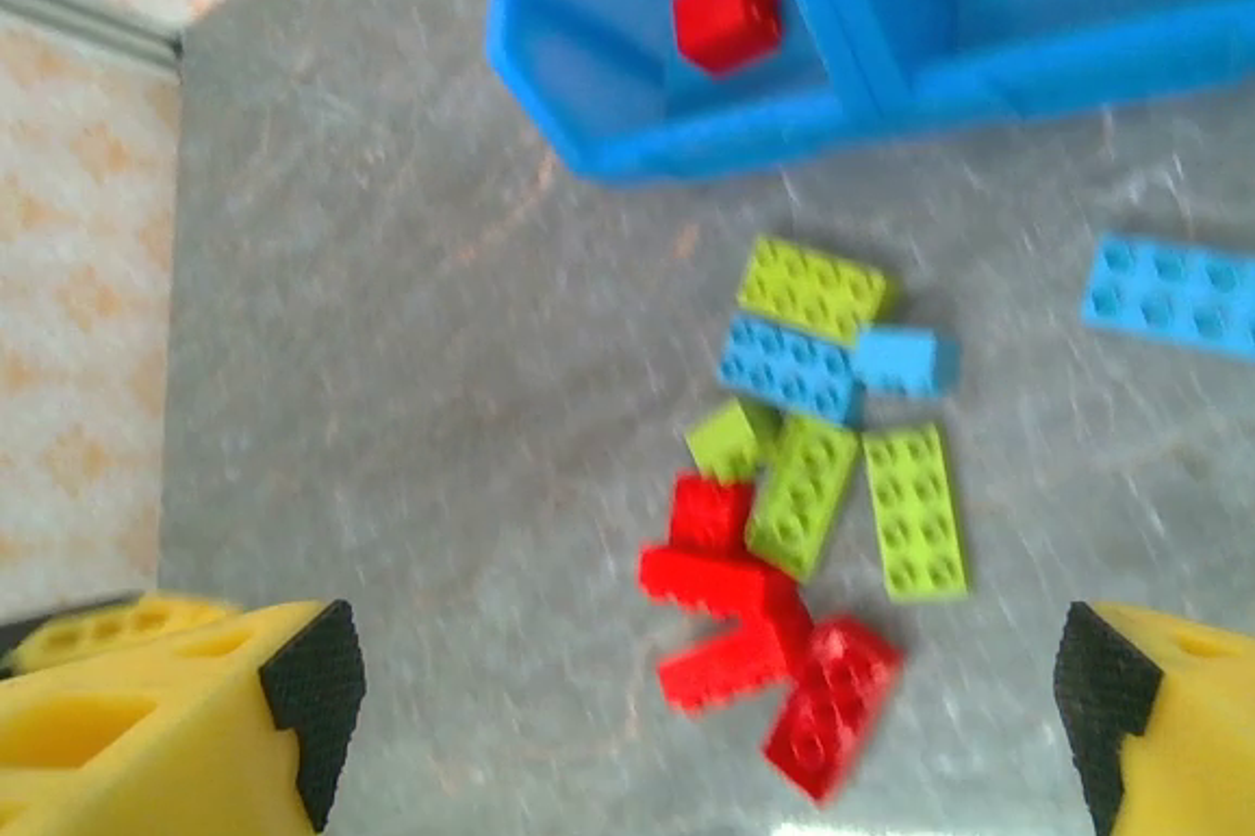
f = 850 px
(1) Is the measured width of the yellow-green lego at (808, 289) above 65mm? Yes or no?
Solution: no
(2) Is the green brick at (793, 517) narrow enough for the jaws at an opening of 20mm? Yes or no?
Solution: no
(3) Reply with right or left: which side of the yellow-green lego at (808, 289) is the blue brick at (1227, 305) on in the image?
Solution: right
